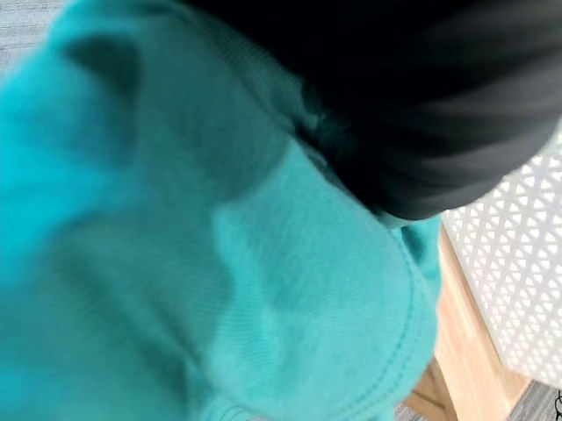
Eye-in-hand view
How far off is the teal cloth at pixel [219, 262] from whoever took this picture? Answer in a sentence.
From the lens, the teal cloth at pixel [219, 262] is about 5.5cm away.
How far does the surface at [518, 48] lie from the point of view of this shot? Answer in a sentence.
The camera's distance to the surface at [518, 48] comes out to 5.0cm.
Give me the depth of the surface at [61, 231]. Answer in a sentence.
The distance between the lens and the surface at [61, 231] is 4.6cm.
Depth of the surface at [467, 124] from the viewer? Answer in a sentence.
Along the camera's viewing axis, the surface at [467, 124] is 6.2cm out.
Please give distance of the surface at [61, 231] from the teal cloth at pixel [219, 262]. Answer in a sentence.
Measured point to point, the surface at [61, 231] and the teal cloth at pixel [219, 262] are 2.7cm apart.
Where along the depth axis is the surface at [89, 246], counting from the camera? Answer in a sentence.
The depth of the surface at [89, 246] is 4.8cm.
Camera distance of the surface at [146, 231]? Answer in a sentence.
The surface at [146, 231] appears at a camera distance of 5.1cm.
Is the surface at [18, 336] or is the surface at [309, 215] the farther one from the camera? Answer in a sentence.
Of the surface at [18, 336] and the surface at [309, 215], the one farther from the camera is the surface at [309, 215].
